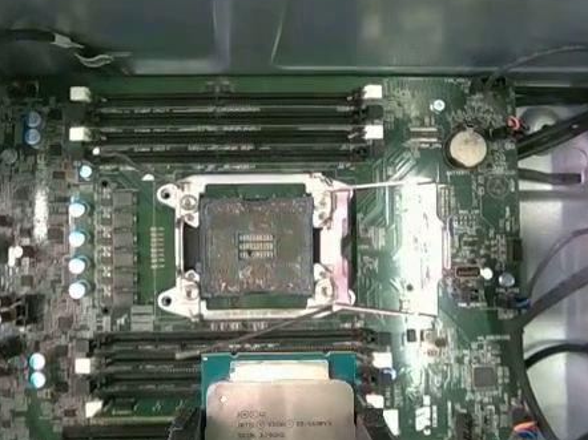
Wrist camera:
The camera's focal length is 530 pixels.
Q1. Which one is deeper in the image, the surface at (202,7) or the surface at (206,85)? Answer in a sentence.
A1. Between the surface at (206,85) and the surface at (202,7), the one lying at greater depth is the surface at (206,85).

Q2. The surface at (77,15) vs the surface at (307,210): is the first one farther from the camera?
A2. no

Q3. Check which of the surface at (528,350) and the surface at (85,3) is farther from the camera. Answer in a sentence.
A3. Comparing the surface at (528,350) with the surface at (85,3), the object at greater depth is the surface at (528,350).

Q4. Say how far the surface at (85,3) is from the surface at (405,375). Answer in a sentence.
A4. The direct distance between the surface at (85,3) and the surface at (405,375) works out to 235 mm.

